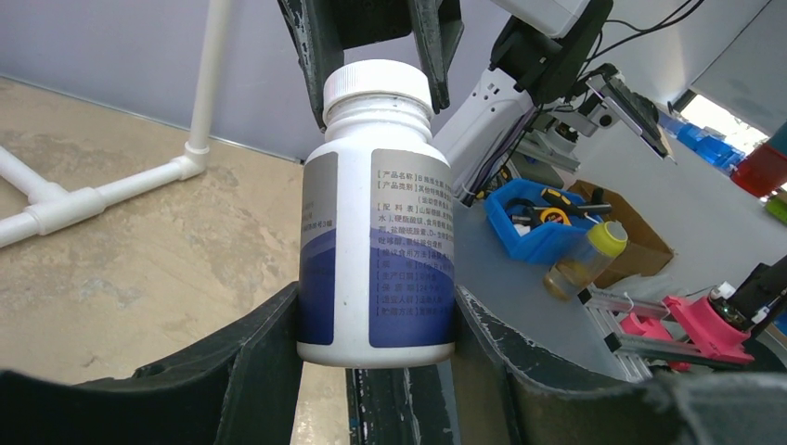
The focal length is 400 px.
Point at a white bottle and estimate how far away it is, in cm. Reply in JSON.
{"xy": [375, 296], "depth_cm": 10.8}
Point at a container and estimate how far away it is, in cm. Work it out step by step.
Pixel: (591, 255)
Edges: (552, 294), (622, 224)
Span in the image = sqrt((622 - 552)^2 + (294 - 224)^2) = 99 px
Actual span: about 18.2 cm
Depth = focal length * actual span / span in the image = 400 * 18.2 / 99 = 73.5 cm
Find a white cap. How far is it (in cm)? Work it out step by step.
Pixel: (367, 76)
Edges: (324, 89), (428, 88)
Span in the image = sqrt((428 - 324)^2 + (89 - 88)^2) = 104 px
Actual span: about 3.5 cm
Depth = focal length * actual span / span in the image = 400 * 3.5 / 104 = 13.5 cm
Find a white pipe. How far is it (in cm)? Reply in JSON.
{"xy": [42, 190], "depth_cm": 44.4}
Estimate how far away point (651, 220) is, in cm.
243.2
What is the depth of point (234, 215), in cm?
59.1
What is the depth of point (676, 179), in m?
2.340
